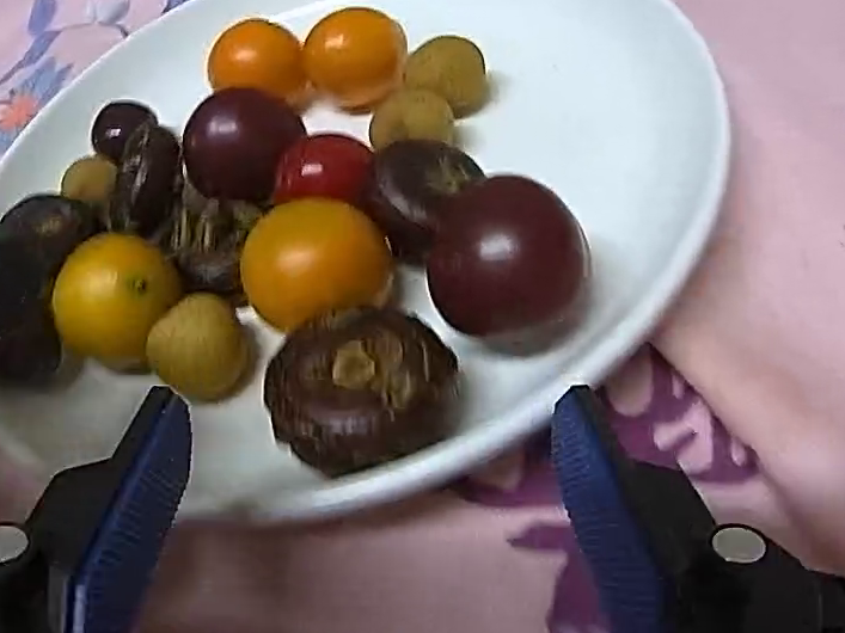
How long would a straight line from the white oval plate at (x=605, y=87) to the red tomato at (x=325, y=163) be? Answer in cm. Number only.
9.5
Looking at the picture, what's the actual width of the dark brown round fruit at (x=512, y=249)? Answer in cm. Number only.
3.6
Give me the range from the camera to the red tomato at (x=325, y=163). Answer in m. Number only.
0.207
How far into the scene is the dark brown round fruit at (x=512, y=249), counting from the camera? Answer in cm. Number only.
15.5
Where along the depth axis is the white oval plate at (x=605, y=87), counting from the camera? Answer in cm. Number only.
22.9
